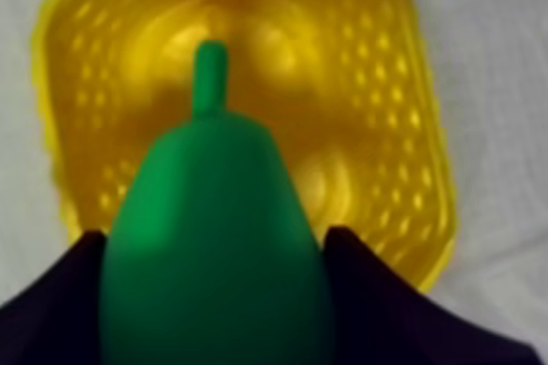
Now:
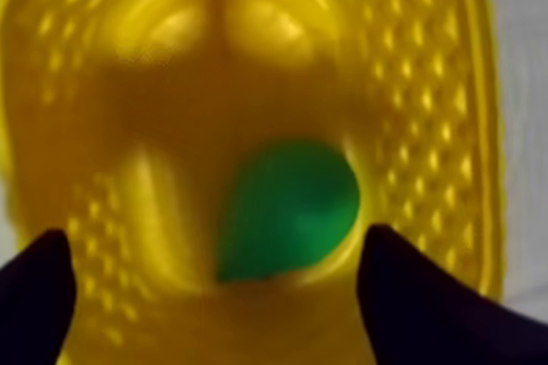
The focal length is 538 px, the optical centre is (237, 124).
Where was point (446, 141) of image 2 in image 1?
[404, 99]
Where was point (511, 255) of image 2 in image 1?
[496, 212]
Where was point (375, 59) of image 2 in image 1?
[344, 48]
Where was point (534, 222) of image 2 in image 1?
[513, 180]
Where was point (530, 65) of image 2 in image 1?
[485, 42]
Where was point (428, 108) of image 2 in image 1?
[387, 76]
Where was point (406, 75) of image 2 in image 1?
[368, 54]
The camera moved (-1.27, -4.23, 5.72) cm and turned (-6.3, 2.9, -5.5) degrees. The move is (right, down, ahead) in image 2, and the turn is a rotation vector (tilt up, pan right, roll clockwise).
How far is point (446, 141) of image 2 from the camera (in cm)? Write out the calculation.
Match in image 1: (404, 99)
Lens distortion: too large to triangulate
Estimated depth ≈ 21.6 cm
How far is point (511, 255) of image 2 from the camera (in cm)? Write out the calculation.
Match in image 1: (496, 212)
Lens distortion: too large to triangulate
Estimated depth ≈ 29.7 cm
